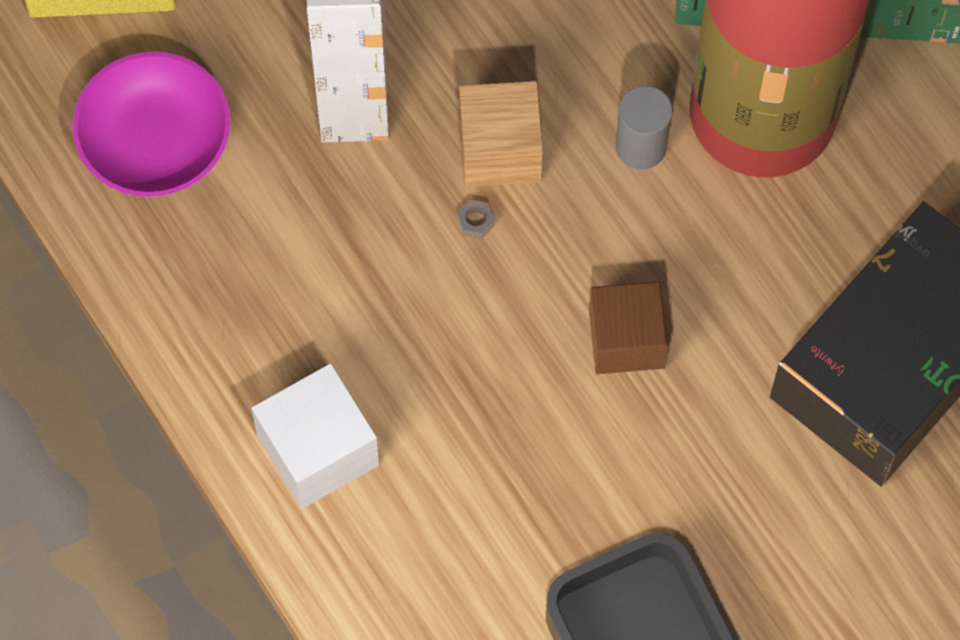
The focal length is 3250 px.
The range from the camera to the box at pixel (883,351) is 1.81 m.
The camera is separated from the cylinder at pixel (643,127) by 1.86 m.
The actual distance between the cylinder at pixel (643,127) and the box at pixel (883,351) is close to 0.19 m.
Measured in 3D, the distance from the nut at pixel (479,209) to the spot at (94,7) is 0.26 m.
The spot at (941,610) sits 1.82 m from the camera.
The direct distance between the spot at (941,610) and the spot at (531,392) works out to 0.26 m.
